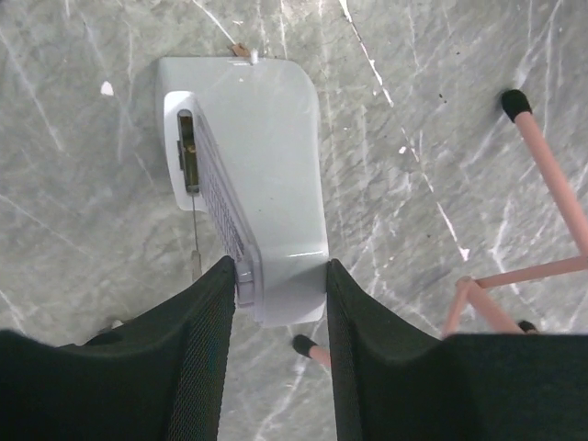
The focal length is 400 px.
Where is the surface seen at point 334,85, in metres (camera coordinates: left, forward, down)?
(-0.032, 0.314, -0.106)

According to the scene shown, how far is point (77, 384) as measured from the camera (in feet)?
0.155

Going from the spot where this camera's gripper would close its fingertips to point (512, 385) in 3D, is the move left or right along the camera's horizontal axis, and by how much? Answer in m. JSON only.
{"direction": "right", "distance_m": 0.023}

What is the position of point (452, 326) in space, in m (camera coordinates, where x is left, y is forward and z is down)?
(-0.152, 0.381, 0.102)

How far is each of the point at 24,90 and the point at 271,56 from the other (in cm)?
17.0

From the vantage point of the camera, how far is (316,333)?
1.490 feet

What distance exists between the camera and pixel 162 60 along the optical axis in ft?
0.883

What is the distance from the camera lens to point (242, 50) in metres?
0.284

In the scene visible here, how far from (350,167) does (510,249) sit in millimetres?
240

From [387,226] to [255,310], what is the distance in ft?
0.898

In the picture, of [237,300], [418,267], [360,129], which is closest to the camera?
[237,300]

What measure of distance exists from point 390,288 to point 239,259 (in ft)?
1.084

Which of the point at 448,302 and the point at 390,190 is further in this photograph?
the point at 448,302

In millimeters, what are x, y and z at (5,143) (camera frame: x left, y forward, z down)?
(205, 280, -54)

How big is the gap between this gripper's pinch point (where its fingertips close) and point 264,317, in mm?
19

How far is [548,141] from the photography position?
0.392m

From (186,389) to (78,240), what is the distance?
0.294 m

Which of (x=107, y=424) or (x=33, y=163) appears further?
(x=33, y=163)

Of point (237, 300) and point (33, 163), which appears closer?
point (237, 300)

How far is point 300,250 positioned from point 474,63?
28.4cm

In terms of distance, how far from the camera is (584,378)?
31 millimetres

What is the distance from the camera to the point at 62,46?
259mm

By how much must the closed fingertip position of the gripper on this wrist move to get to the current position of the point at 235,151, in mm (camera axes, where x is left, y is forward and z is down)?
(20, 24, -48)

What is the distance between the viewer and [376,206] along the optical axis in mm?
383

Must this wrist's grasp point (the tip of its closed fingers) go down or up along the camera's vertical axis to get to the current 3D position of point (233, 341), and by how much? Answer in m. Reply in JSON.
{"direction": "down", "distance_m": 0.112}

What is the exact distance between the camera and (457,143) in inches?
14.52

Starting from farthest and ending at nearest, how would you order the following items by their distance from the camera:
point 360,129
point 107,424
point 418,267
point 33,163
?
1. point 418,267
2. point 360,129
3. point 33,163
4. point 107,424
